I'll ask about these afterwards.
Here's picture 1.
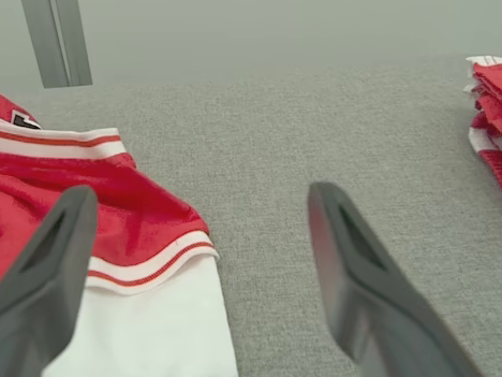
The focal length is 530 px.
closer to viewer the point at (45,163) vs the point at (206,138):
the point at (45,163)
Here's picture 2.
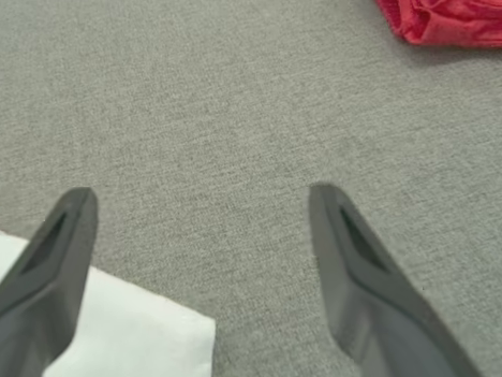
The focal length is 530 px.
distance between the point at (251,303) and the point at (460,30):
16 centimeters
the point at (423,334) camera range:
8 centimeters
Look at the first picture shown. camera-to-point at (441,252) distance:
28 centimeters
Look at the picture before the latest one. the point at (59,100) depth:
43 centimeters
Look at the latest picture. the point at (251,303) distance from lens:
18 centimeters
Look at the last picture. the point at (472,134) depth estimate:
23 centimeters
